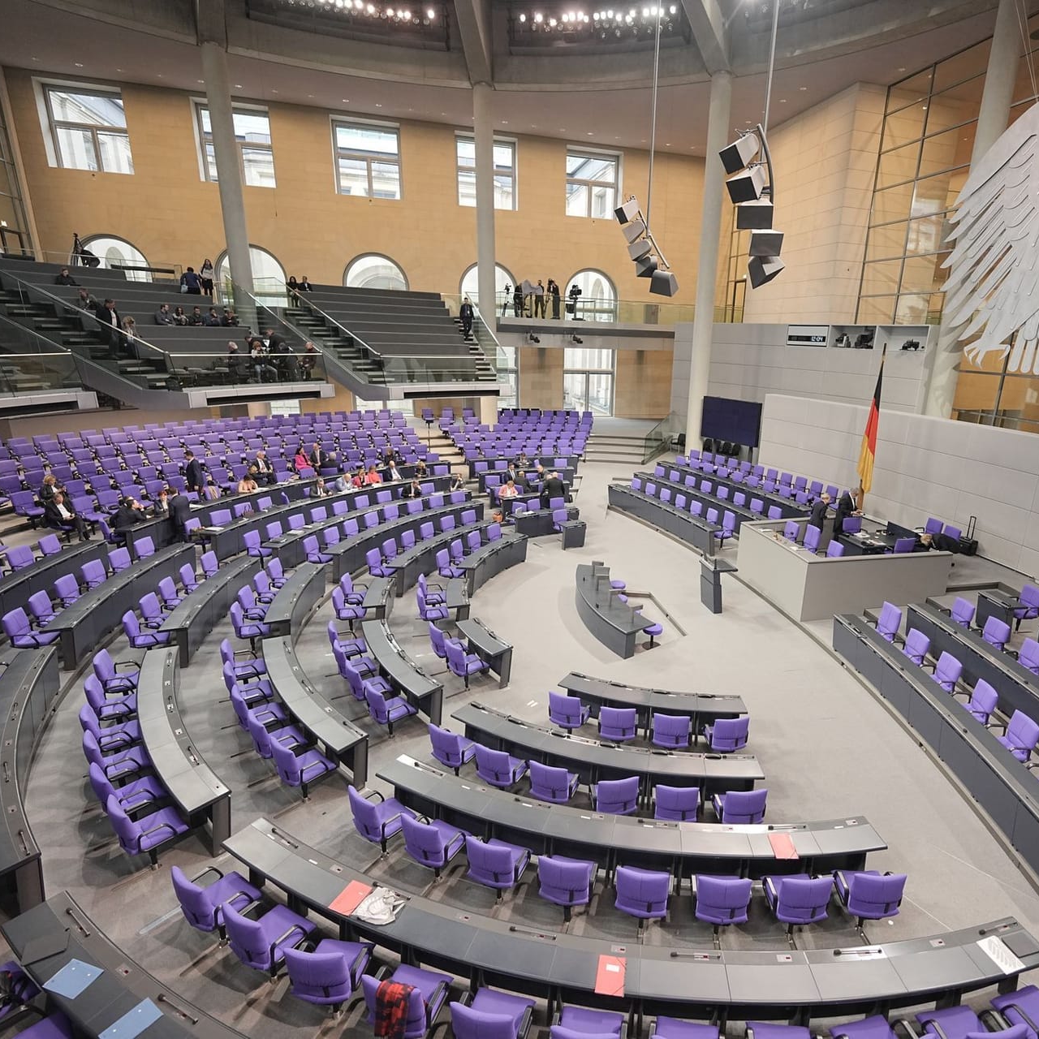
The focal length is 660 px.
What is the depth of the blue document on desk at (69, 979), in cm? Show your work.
Edge pixels: (43, 988), (103, 971)
True span ≈ 38.1 cm
Apparent span = √((103 − 43)² + (988 − 971)²) = 62 px
Distance from the camera = focal length × true span ÷ apparent span = 660 × 38.1 ÷ 62 = 405.6 cm
